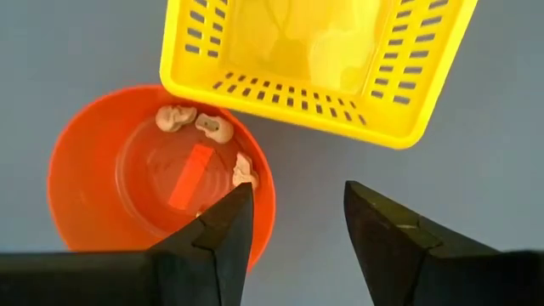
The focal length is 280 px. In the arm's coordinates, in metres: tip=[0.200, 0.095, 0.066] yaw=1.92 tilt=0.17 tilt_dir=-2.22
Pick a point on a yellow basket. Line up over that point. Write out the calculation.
Yellow basket: at (325, 65)
Where the gripper would land: (297, 158)
Offset right in the picture ≈ 0.015 m
Offset up in the picture ≈ 0.057 m
Picture right, in the arm's axes = (cos(yaw), sin(yaw)) = (cos(1.92), sin(1.92)) = (-0.342, 0.940)
Picture up, in the arm's axes = (-sin(yaw), cos(yaw)) = (-0.940, -0.342)
Move = offset right × picture right + offset up × picture up = 0.015 × (-0.342, 0.940) + 0.057 × (-0.940, -0.342) = (-0.059, -0.005) m
New position = tip + move = (0.200, 0.095) + (-0.059, -0.005) = (0.141, 0.090) m
Distance to move = √((-0.059)² + (-0.005)²) = 0.059 m
Already lined up (within 0.02 m)? 0.059 ≥ 0.02, so no
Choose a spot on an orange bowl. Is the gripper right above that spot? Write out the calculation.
Orange bowl: at (120, 160)
Where the gripper would land: (297, 158)
Offset right in the picture ≈ -0.113 m
Offset up in the picture ≈ -0.001 m
Picture right, in the arm's axes = (cos(yaw), sin(yaw)) = (cos(1.92), sin(1.92)) = (-0.342, 0.940)
Picture up, in the arm's axes = (-sin(yaw), cos(yaw)) = (-0.940, -0.342)
Move = offset right × picture right + offset up × picture up = -0.113 × (-0.342, 0.940) + (-0.001) × (-0.940, -0.342) = (0.040, -0.106) m
New position = tip + move = (0.200, 0.095) + (0.040, -0.106) = (0.240, -0.011) m
Distance to move = √(0.040² + (-0.106)²) = 0.113 m
Lined up (within 0.02 m)? 0.113 ≥ 0.02, so no
